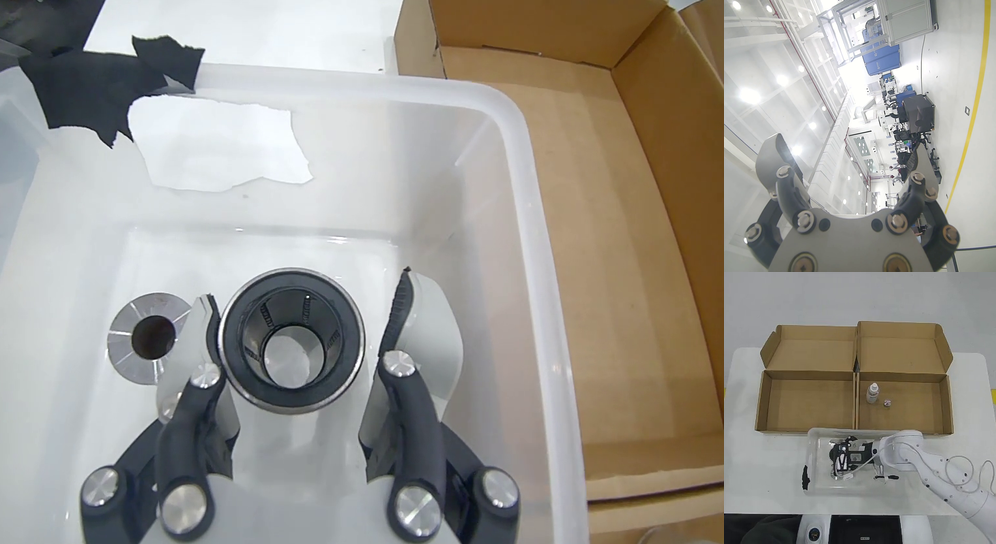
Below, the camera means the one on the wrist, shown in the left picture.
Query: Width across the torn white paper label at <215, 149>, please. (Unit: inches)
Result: around 2.8 in
